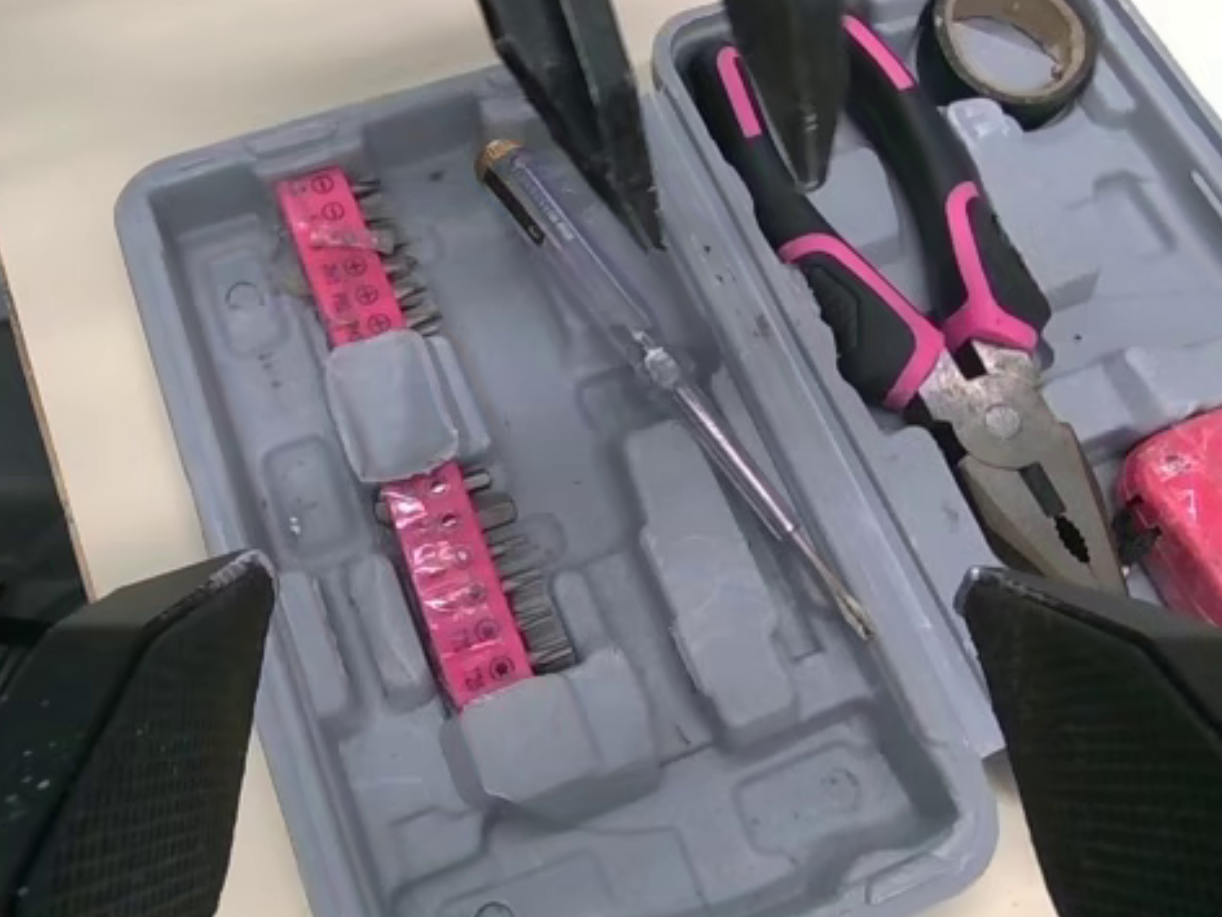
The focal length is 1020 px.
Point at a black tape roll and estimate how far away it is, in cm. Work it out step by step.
Pixel: (1021, 1)
Endpoints: (923, 20), (1092, 71)
Size in the image = √((1092 − 923)² + (71 − 20)²) = 177 px
Physical size ≈ 4.3 cm
Distance from the camera = focal length × physical size / size in the image = 1020 × 4.3 / 177 = 24.8 cm
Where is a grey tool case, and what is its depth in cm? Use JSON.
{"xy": [573, 863], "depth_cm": 18.7}
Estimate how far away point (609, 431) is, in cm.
21.6
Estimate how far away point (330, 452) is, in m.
0.212
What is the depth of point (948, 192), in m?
0.225
